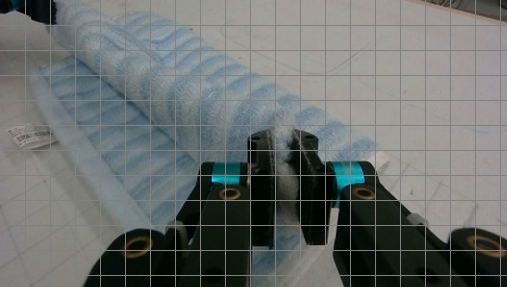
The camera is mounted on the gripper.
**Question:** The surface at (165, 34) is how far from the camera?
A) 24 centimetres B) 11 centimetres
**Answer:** A)

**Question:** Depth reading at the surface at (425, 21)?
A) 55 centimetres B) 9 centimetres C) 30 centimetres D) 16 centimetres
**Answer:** C)

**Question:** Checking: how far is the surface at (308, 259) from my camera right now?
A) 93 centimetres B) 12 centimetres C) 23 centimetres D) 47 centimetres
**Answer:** B)

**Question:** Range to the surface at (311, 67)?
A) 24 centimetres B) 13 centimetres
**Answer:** A)

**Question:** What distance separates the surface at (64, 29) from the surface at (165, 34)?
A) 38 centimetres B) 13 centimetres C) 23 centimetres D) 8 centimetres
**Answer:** D)

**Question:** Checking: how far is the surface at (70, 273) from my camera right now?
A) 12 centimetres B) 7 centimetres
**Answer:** A)

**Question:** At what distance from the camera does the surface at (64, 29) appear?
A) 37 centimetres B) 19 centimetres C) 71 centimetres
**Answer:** B)

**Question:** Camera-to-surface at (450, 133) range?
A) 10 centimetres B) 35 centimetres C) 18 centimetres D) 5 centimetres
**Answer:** C)

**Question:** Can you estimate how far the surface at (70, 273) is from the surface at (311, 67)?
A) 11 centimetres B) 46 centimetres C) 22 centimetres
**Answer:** C)

